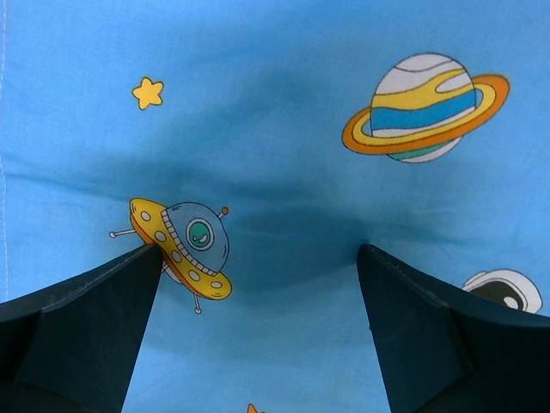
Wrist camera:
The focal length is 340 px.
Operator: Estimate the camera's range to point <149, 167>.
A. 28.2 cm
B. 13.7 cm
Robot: B
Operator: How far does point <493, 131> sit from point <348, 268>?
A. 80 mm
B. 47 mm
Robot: A
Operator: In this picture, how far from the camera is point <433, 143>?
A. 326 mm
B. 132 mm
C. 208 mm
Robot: B
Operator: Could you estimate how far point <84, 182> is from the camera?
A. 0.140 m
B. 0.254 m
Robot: A
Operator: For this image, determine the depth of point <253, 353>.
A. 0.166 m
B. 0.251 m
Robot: A
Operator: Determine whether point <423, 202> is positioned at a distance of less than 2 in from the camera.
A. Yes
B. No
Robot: B
